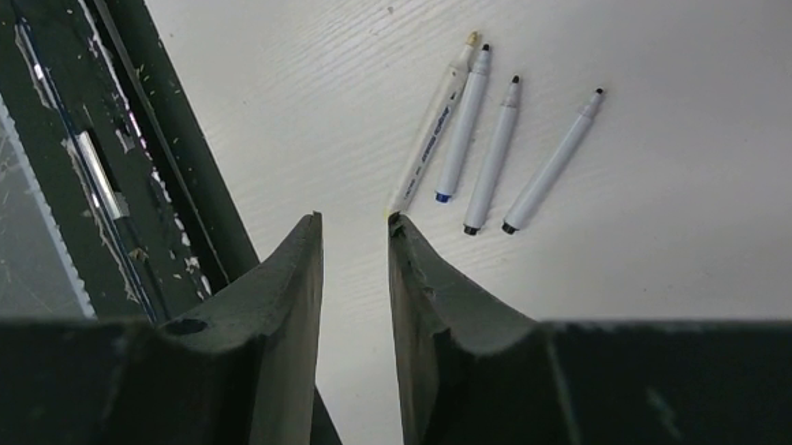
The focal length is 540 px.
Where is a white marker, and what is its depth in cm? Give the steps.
Position in the image: (545, 176)
Opposite edges: (507, 233), (603, 93)
Size in the image = √((603 − 507)² + (233 − 93)²) = 170 px
Actual size ≈ 8.4 cm
Distance = focal length × actual size / size in the image = 540 × 8.4 / 170 = 26.7 cm
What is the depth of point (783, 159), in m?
0.23
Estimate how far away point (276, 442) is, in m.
0.07
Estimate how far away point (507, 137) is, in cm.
27.4
